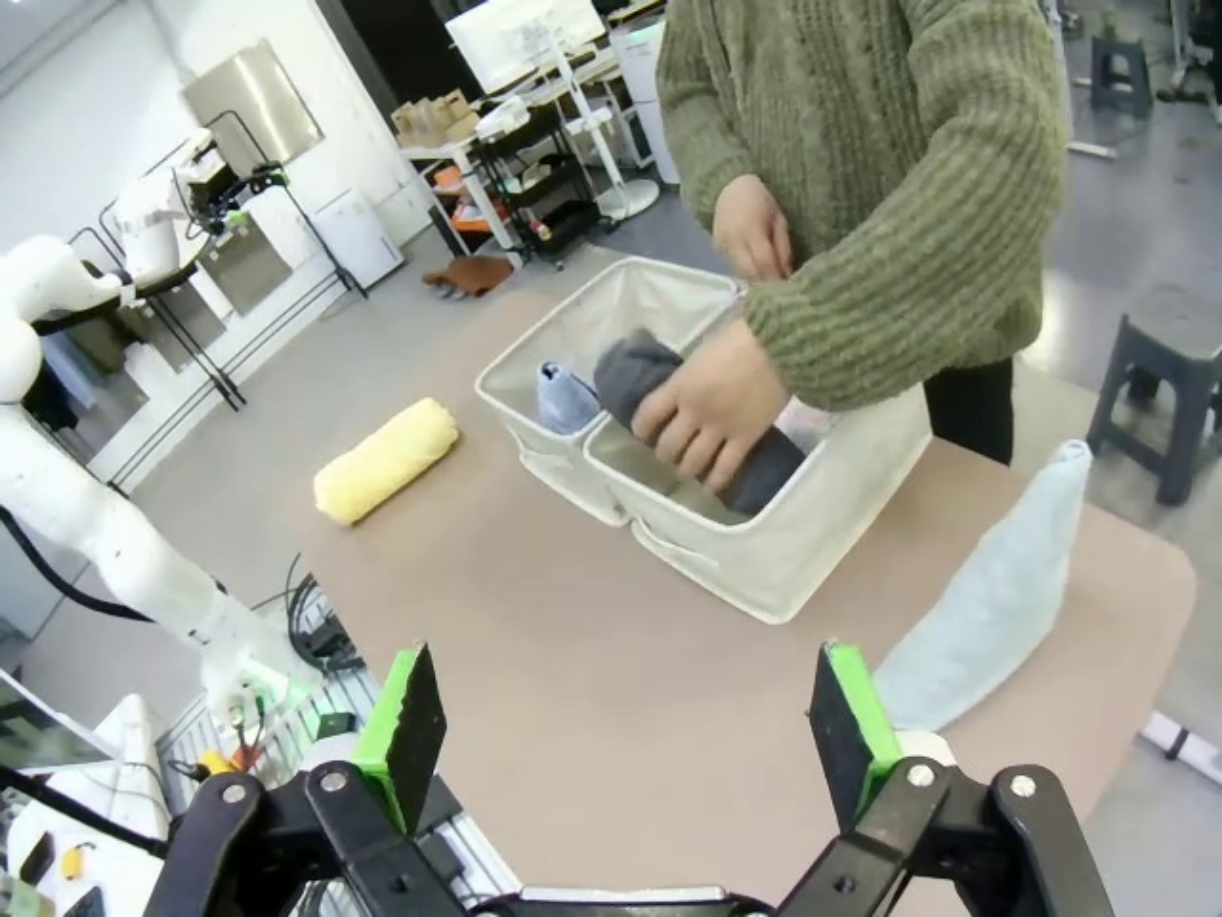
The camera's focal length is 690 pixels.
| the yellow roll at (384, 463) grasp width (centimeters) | 8.8 |
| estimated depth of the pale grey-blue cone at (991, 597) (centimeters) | 42.7 |
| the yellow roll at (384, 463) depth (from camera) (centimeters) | 94.2 |
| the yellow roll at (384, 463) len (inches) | 9.3 |
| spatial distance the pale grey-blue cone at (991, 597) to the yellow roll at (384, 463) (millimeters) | 786 |
